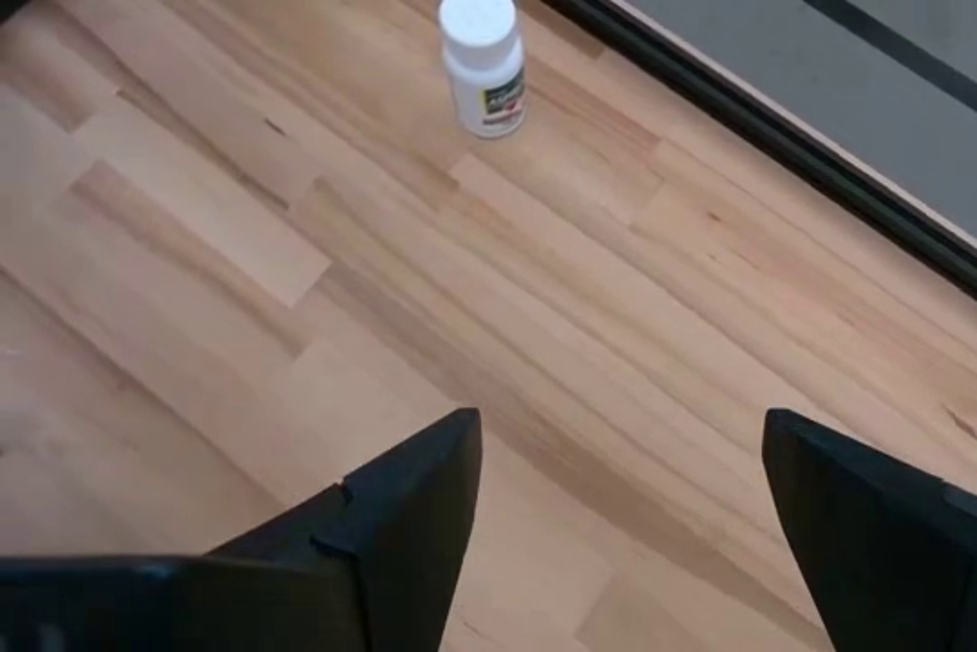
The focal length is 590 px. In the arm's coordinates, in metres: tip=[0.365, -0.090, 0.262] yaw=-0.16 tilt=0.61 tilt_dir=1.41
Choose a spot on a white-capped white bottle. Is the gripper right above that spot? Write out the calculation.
White-capped white bottle: pixel (483, 62)
Going straight down, the gripper lands at: (592, 467)
Gap right in the picture ~ -0.066 m
Gap up in the picture ~ 0.232 m
Picture right, in the arm's axes = (cos(yaw), sin(yaw)) = (cos(-0.16), sin(-0.16)) = (0.987, -0.159)
Picture up, in the arm's axes = (-sin(yaw), cos(yaw)) = (0.159, 0.987)
Move = gap right * picture right + gap up * picture up = -0.066 * (0.987, -0.159) + 0.232 * (0.159, 0.987) = (-0.028, 0.239) m
Goal = tip + move = (0.365, -0.090) + (-0.028, 0.239) = (0.337, 0.149) m
Distance to move = sqrt((-0.028)**2 + 0.239**2) = 0.241 m
Lined up (within 0.02 m)? 0.241 >= 0.02, so no
